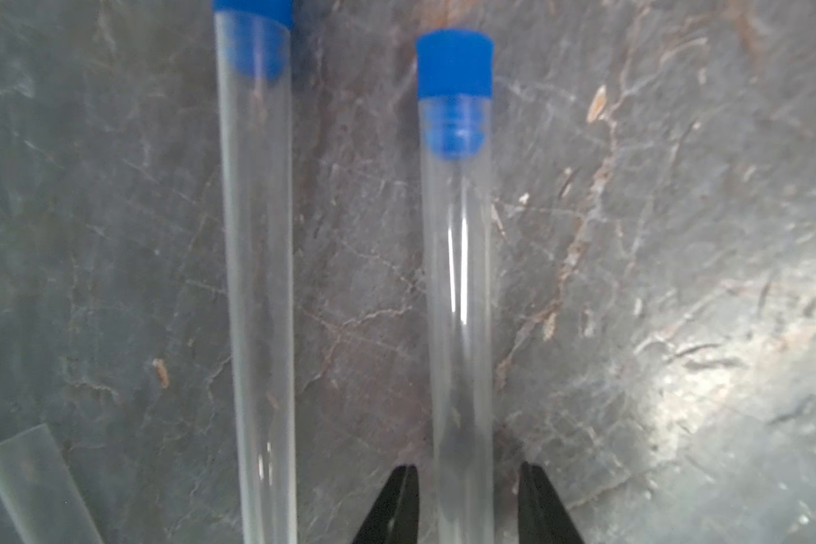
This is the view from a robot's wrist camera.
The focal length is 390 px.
State the gripper-frame displacement from the fingertips to the open tube at (x=50, y=511). I need it in inches. Roughly is fine. Format: JSON Positive means left and up and forward. -> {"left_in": 6, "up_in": -2, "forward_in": 1}
State the gripper-frame displacement from the fingertips to the stopper. I need it in inches. Roughly is fine. Format: JSON Positive means left and up and forward. -> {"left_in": 0, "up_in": 3, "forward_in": 1}
If I'm looking through this camera, how far away is the capped tube at (x=458, y=307) in inches? Roughly is fine. Format: JSON -> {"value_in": 4}
